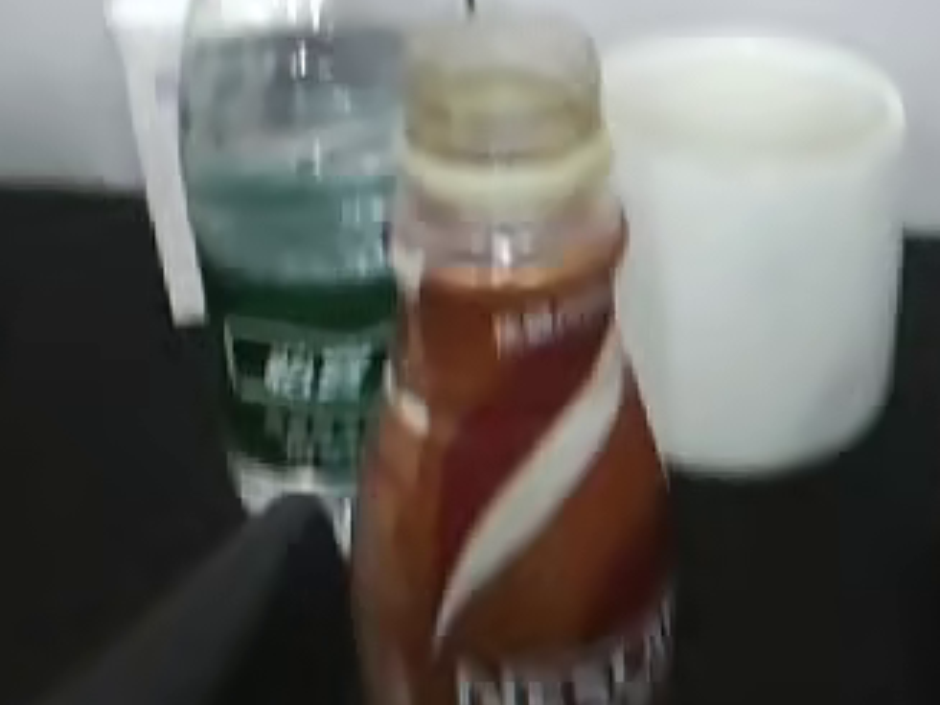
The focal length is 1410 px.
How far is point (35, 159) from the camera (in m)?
0.54
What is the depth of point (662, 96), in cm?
40.2
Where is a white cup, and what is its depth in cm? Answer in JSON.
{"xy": [812, 116], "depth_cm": 40.2}
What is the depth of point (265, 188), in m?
0.29
